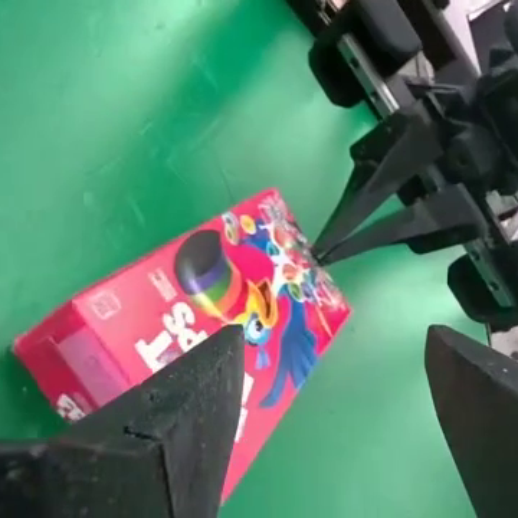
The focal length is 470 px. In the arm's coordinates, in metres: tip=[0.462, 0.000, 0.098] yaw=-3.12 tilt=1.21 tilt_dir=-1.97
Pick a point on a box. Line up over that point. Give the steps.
Box: pixel (235, 274)
Where the gripper would land: (124, 434)
Gap right in the image ≈ 0.000 m
Gap up in the image ≈ 0.043 m
Image right, in the arm's axes = (cos(yaw), sin(yaw)) = (cos(-3.12), sin(-3.12)) = (-1.000, -0.022)
Image up, in the arm's axes = (-sin(yaw), cos(yaw)) = (0.022, -1.000)
Move = gap right × image right + gap up × image up = 0.000 × (-1.000, -0.022) + 0.043 × (0.022, -1.000) = (0.001, -0.043) m
Target = tip + move = (0.462, 0.000) + (0.001, -0.043) = (0.463, -0.043) m
Length of the move = √(0.001² + (-0.043)²) = 0.043 m
Lined up to begin with (within 0.02 m)? 0.043 ≥ 0.02, so no
